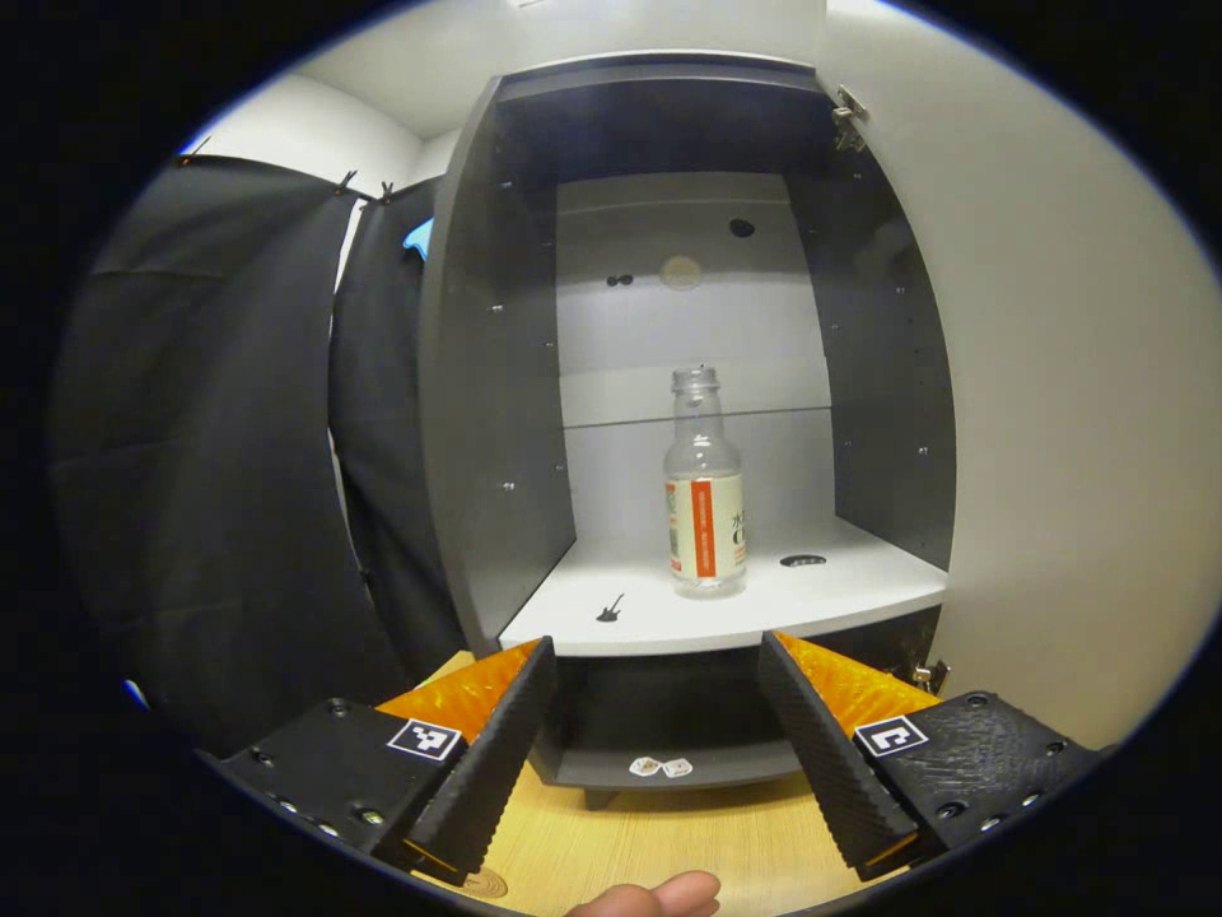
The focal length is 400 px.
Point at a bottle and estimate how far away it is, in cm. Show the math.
Position in the image: (700, 460)
Edge pixels: (664, 484), (742, 478)
Size in the image = √((742 − 664)² + (484 − 478)²) = 78 px
Actual size ≈ 5.6 cm
Distance from the camera = focal length × actual size ÷ size in the image = 400 × 5.6 ÷ 78 = 28.7 cm
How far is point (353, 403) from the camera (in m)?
0.65
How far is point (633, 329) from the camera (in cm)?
47.3
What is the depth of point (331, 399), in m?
0.62
